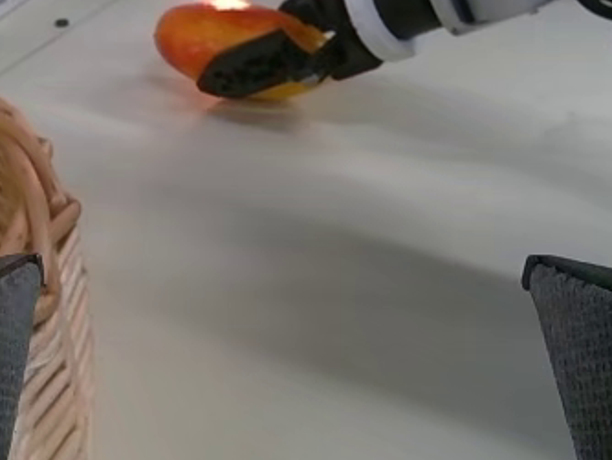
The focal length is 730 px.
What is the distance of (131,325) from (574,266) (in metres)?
0.20

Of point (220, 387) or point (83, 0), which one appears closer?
point (220, 387)

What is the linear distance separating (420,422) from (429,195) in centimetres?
14.7

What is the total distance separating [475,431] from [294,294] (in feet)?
0.29

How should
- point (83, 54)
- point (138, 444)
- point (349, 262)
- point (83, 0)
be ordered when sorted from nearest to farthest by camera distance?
1. point (138, 444)
2. point (349, 262)
3. point (83, 54)
4. point (83, 0)

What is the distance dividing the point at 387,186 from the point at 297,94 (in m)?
0.10

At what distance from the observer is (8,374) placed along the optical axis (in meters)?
0.09

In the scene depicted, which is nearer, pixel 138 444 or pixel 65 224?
pixel 65 224

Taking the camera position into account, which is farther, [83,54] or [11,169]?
[83,54]

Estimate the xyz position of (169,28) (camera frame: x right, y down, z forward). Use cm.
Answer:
(-8.1, -12.0, 42.3)

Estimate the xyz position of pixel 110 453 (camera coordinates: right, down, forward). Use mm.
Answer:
(-62, 71, 223)

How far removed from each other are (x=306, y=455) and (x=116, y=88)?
0.29m

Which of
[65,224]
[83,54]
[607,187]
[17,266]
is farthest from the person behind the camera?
[83,54]

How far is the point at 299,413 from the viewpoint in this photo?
0.806ft

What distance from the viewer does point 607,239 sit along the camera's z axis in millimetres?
351

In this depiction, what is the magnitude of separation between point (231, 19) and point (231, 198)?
0.393 ft

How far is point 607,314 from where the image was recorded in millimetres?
87

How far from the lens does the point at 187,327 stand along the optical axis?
10.79 inches

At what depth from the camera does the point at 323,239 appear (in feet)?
1.08

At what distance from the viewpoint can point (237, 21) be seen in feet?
1.33

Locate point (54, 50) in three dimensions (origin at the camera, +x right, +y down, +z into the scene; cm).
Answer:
(-17.6, -12.6, 49.0)

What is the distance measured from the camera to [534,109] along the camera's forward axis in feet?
1.52

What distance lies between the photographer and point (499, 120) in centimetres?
44.5
